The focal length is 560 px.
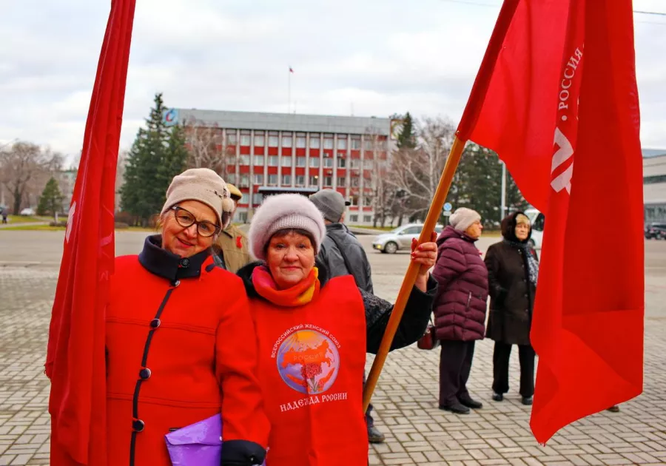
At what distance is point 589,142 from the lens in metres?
2.20

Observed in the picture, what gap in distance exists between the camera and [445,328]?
17.9 ft

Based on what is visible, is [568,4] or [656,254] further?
[656,254]

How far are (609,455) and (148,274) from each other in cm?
413

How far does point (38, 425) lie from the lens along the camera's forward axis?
4.81m

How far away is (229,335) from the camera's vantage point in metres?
2.07

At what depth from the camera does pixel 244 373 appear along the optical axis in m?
2.01

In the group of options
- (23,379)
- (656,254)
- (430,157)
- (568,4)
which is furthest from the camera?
(430,157)

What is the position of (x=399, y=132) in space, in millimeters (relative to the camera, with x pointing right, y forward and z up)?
(9512, 79625, 14347)

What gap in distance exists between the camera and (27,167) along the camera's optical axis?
77625 millimetres

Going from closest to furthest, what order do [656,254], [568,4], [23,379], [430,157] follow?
[568,4] → [23,379] → [656,254] → [430,157]

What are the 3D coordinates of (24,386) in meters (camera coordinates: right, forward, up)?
(-3.25, 5.92, -1.62)

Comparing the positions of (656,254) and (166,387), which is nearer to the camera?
(166,387)

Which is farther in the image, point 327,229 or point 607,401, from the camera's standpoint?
point 327,229

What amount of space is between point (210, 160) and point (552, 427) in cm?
6208

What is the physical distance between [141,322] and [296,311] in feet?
1.92

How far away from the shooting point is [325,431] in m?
2.18

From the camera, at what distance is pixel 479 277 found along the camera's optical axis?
5574 millimetres

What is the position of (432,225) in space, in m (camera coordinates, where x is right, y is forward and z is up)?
(0.42, 2.38, 0.03)

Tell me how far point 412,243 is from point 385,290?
11352 millimetres

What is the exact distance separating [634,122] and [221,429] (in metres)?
1.96

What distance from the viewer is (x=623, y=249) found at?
218cm

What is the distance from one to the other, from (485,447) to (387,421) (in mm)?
940
